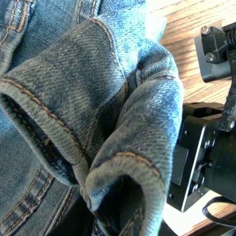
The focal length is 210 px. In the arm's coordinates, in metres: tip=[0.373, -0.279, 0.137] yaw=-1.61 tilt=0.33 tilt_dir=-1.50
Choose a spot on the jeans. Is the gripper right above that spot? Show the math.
Jeans: at (102, 98)
Going straight down, the gripper lands at: (68, 96)
Gap right in the picture ≈ 0.003 m
Gap up in the picture ≈ 0.036 m
Picture right, in the arm's axes = (cos(yaw), sin(yaw)) = (cos(-1.61), sin(-1.61)) = (-0.039, -0.999)
Picture up, in the arm's axes = (-sin(yaw), cos(yaw)) = (0.999, -0.039)
Move = gap right × picture right + gap up × picture up = 0.003 × (-0.039, -0.999) + 0.036 × (0.999, -0.039) = (0.036, -0.004) m
Goal = tip + move = (0.373, -0.279) + (0.036, -0.004) = (0.409, -0.283) m
Distance to move = √(0.036² + (-0.004)²) = 0.036 m
Lined up (within 0.02 m)? 0.036 ≥ 0.02, so no
